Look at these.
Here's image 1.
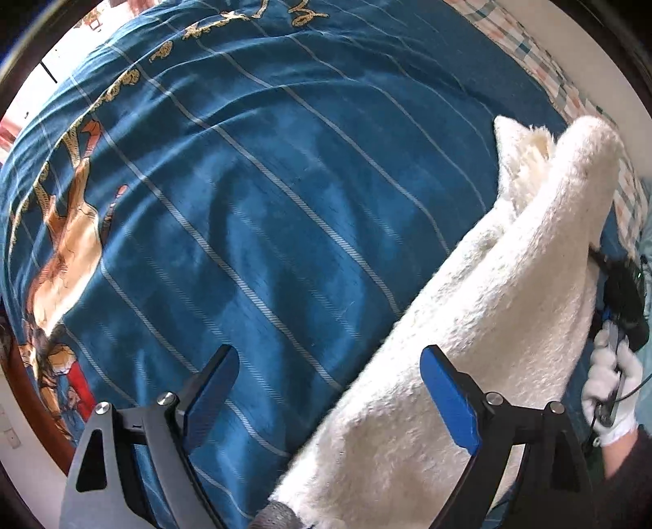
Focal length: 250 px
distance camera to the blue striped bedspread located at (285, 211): 6.2 inches.
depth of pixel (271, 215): 6.1 inches.
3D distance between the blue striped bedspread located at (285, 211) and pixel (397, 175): 3.5 inches.
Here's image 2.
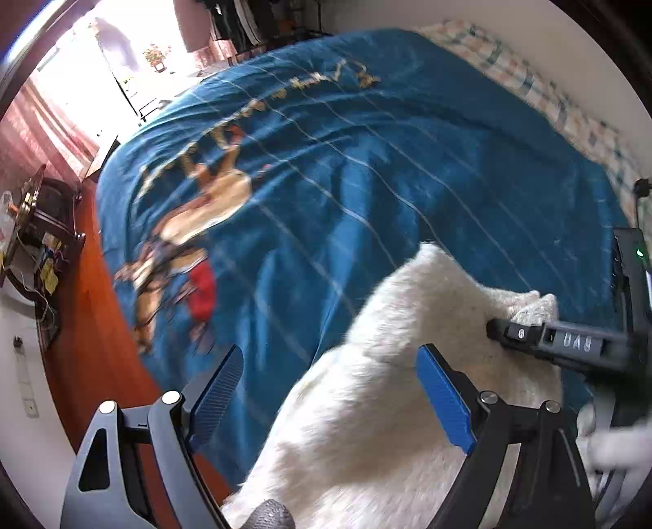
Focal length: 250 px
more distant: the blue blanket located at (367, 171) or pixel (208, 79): Pixel (208, 79).
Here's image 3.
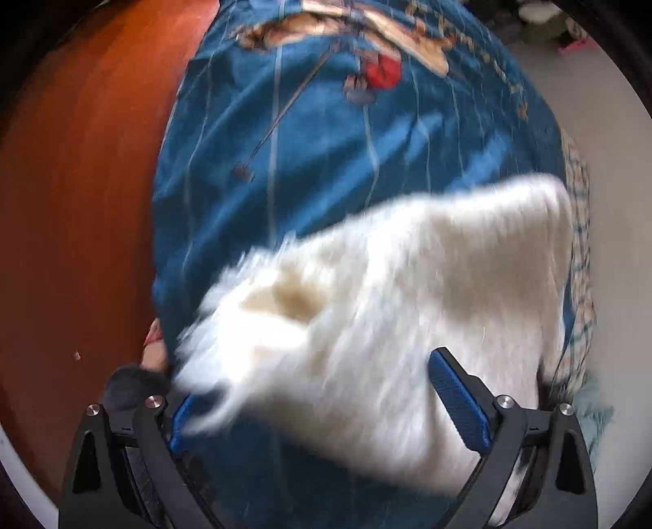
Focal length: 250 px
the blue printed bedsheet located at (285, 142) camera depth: 5.7 inches.
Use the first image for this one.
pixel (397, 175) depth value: 6.9 inches.
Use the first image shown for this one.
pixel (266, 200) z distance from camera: 6.2 inches.
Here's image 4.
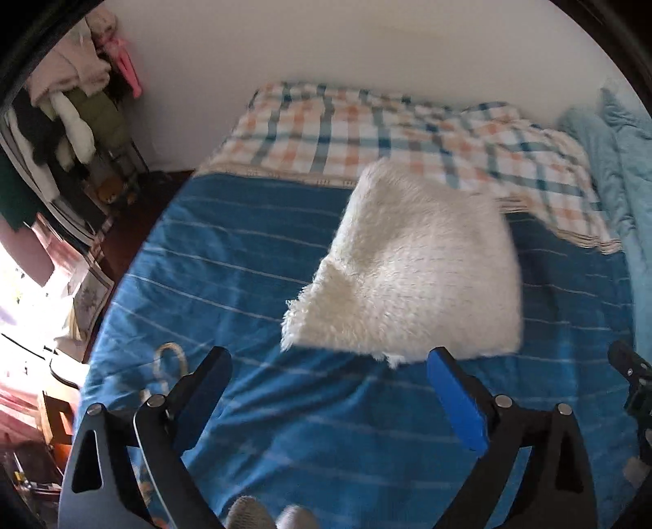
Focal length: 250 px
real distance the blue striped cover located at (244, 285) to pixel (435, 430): 13.0 inches.
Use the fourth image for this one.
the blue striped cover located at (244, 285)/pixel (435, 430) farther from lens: The blue striped cover located at (244, 285).
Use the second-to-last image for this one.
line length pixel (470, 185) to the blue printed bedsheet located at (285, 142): 7.5 inches.
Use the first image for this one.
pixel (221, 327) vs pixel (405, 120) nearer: Pixel (221, 327).
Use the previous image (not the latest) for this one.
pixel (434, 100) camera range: 7.7 inches.
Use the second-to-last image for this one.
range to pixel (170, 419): 2.5 inches.
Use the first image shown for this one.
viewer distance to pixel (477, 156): 7.8 inches.
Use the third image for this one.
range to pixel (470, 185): 8.6 inches.
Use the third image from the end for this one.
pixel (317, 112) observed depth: 12.4 inches.
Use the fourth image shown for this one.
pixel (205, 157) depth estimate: 42.7 inches.
